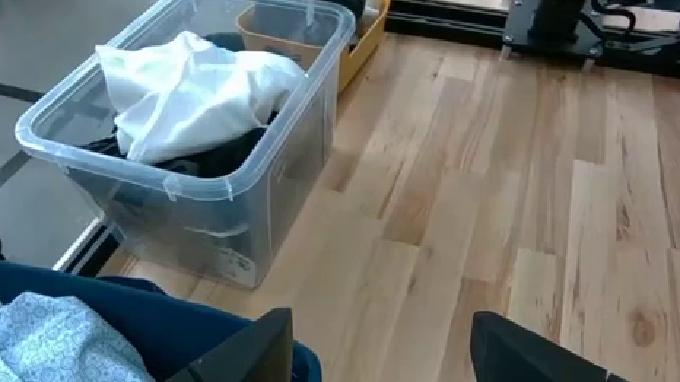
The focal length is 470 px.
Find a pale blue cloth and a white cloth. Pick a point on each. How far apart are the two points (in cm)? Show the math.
Pale blue cloth: at (34, 365), depth ≈ 24.5 cm
White cloth: at (196, 92), depth ≈ 35.9 cm
Offset across the image ≈ 18.9 cm
Depth offset = 35.9 − 24.5 = 11.4 cm
Straight-line distance = √(offset across the image² + depth offset²) = √(18.9² + 11.4²) = 22.1 cm
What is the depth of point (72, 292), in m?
0.280
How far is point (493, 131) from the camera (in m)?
0.556
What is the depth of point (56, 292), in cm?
28.3
